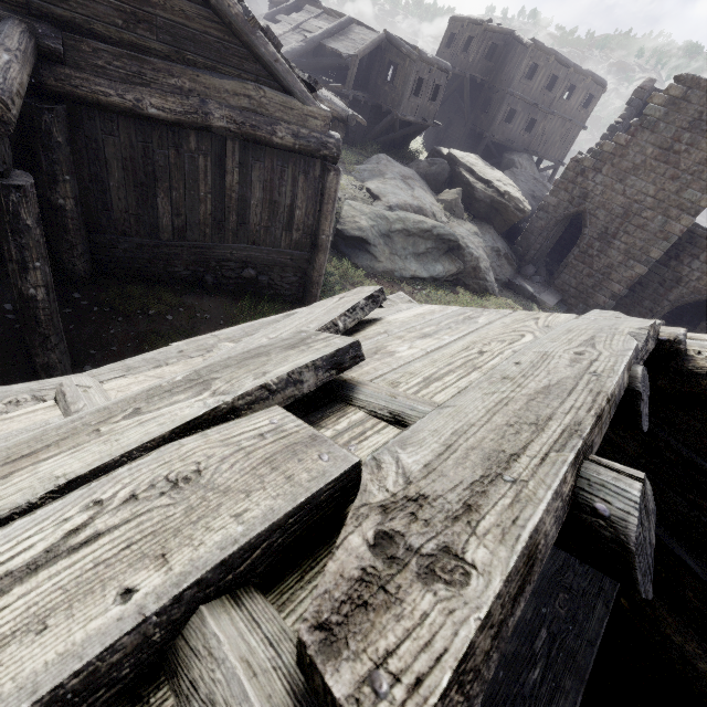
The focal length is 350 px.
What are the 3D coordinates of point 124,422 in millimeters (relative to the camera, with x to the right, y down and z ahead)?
(-738, 222, 1139)

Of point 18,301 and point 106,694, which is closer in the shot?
point 106,694

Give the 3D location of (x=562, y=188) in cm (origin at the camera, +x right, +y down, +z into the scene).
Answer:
(1072, -846, 1811)

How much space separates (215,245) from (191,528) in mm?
7675

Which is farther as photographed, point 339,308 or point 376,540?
point 339,308

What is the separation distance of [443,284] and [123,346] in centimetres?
1244

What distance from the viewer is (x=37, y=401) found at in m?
1.89

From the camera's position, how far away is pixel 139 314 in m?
7.01

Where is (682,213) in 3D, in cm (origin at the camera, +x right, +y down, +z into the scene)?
(1450, -616, 1559)

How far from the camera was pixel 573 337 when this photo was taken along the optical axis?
6.00 ft

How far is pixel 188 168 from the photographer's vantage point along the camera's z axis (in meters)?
6.41

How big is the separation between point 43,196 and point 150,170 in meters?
1.68

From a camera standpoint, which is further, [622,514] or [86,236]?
[86,236]

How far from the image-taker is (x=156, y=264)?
7.32 m

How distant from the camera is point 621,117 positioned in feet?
61.3

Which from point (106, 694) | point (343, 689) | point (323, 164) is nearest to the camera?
point (343, 689)

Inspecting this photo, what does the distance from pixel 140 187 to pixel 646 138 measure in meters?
20.2

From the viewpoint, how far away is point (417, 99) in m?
21.4

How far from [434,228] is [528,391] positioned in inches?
586

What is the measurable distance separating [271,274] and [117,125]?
378 cm

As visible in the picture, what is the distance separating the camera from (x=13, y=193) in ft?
13.5

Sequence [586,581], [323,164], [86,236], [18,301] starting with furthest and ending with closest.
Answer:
[323,164]
[86,236]
[18,301]
[586,581]

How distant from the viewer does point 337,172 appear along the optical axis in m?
7.45
